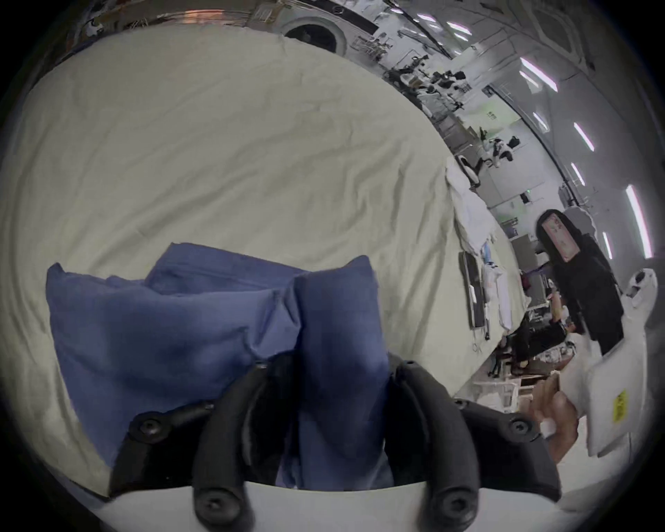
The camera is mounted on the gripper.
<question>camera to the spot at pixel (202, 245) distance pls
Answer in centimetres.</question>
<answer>12.7 centimetres</answer>
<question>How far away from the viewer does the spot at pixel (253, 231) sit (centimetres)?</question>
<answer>15.2 centimetres</answer>
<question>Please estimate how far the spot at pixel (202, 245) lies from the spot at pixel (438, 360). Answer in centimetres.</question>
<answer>31.2 centimetres</answer>
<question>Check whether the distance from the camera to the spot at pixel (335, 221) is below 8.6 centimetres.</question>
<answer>No</answer>
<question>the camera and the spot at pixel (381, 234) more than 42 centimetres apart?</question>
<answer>No</answer>
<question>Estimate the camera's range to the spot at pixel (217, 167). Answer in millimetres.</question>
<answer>146 millimetres</answer>
